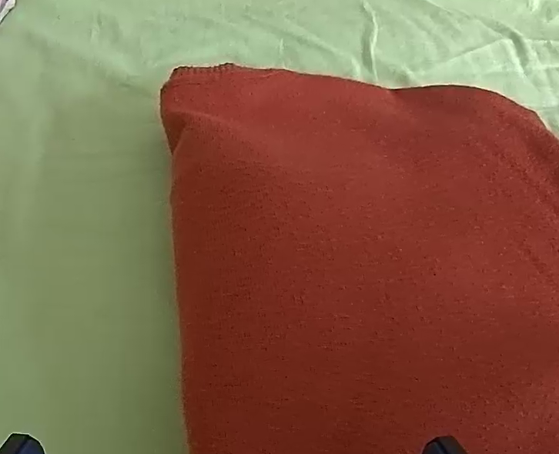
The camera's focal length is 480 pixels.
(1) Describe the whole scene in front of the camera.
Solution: A folded reddish knit fabric item lies on a light green sheet that is creased toward the top. Two dark tips, likely the gripper's fingers, show at the bottom edge of the view.
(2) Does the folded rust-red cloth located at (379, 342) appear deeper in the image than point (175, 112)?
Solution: nope
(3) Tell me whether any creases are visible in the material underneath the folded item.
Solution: Yes, creases are visible in the material underneath, especially toward the top.
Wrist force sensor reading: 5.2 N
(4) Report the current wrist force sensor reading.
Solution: The wrist force sensor reads 5.2 N.
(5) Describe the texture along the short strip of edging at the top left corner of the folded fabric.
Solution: Ribbed knit
